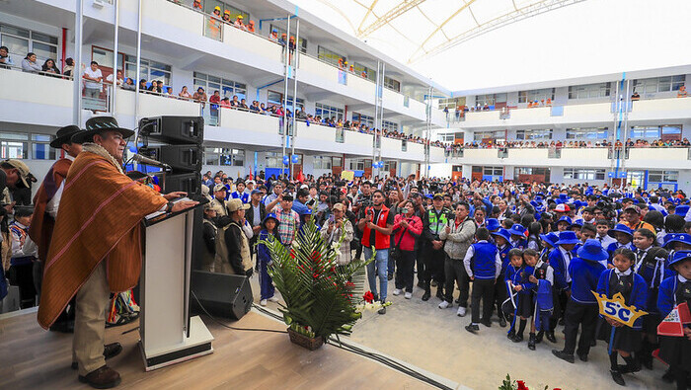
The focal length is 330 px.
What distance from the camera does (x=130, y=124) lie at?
9.91 metres

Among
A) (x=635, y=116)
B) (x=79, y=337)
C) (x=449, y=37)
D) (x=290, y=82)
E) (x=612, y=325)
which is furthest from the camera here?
(x=449, y=37)

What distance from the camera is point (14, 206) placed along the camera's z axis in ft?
17.3

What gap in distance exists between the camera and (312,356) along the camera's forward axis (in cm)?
321

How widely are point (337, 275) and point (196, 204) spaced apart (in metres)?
1.46

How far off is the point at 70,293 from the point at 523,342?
543cm

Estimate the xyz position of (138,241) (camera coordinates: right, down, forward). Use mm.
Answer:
(-1679, 377, 2719)

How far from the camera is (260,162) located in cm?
1688

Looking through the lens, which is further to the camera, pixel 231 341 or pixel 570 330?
pixel 570 330

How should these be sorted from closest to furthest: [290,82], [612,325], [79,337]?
1. [79,337]
2. [612,325]
3. [290,82]

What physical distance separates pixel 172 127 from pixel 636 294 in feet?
17.6

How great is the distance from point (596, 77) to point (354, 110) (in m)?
18.9

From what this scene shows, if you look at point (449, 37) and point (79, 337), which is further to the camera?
point (449, 37)

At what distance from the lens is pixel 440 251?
21.6 feet

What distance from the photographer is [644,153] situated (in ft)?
72.0

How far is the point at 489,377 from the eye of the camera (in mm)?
3922

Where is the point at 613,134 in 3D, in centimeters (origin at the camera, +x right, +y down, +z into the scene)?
(1945, -437, 2430)

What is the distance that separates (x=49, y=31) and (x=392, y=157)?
1779cm

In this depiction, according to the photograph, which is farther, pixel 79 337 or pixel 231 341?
pixel 231 341

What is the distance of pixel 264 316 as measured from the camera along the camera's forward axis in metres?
4.14

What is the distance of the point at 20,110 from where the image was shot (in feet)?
26.4

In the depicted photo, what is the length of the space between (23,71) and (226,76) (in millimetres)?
7426

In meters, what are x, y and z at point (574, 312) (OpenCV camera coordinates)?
(3.04, 1.56, 4.46)
